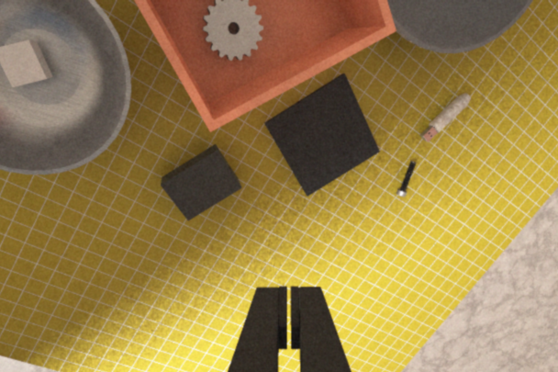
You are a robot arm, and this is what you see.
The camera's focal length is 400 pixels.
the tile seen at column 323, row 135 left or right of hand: right
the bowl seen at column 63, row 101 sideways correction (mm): left by 163
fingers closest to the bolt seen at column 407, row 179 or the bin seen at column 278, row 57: bin
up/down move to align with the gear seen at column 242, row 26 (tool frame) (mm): up by 50
